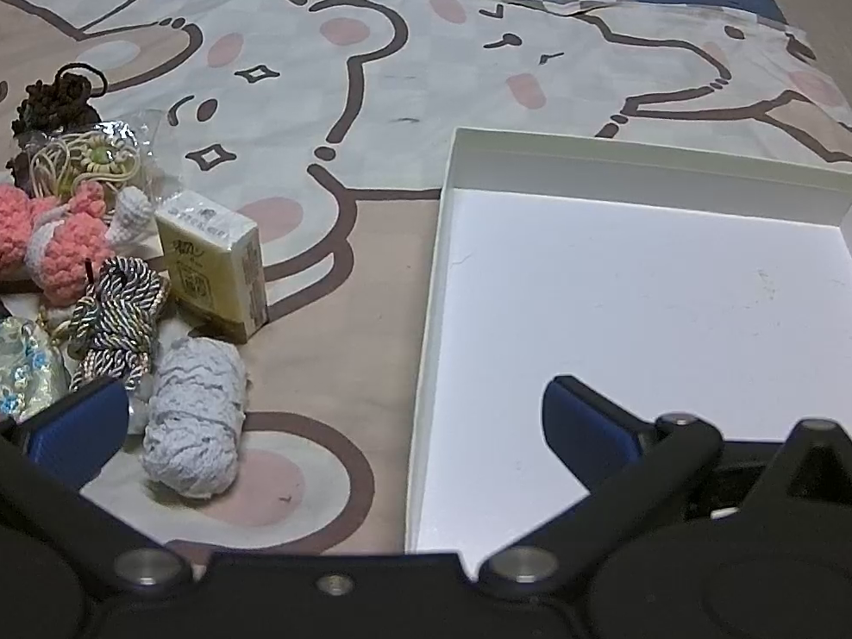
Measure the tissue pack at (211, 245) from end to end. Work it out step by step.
True size ~ 7.4 cm
Edges: (198, 194), (233, 328)
Size in pixels = sqrt((233 - 198)**2 + (328 - 194)**2) = 138 px
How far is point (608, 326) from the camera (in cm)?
34.4
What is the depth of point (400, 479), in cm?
29.5
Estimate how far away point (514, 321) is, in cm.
35.2
